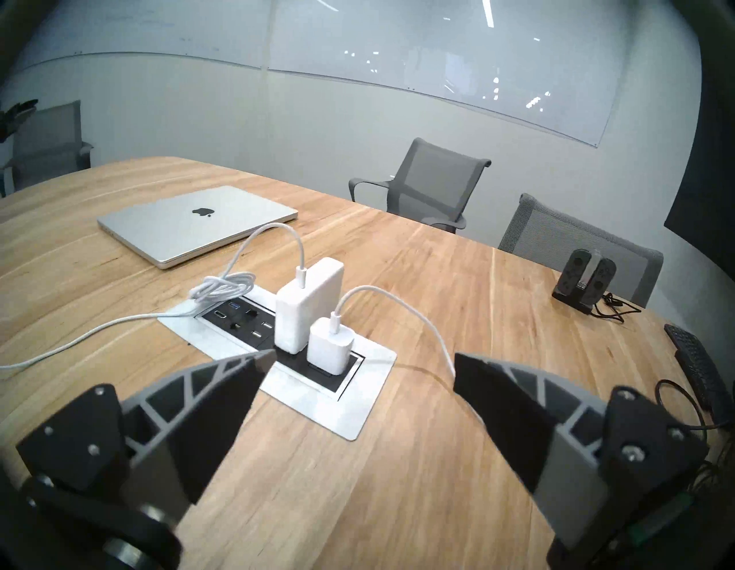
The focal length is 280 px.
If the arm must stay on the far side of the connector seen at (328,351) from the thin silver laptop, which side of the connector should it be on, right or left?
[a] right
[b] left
a
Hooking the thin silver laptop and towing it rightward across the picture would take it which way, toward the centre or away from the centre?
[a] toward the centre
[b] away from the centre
a
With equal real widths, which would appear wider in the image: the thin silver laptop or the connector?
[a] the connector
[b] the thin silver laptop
a
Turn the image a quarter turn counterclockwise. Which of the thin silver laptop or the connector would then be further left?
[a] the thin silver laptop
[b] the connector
a
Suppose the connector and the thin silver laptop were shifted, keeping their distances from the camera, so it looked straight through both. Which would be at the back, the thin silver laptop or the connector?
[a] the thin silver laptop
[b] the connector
a
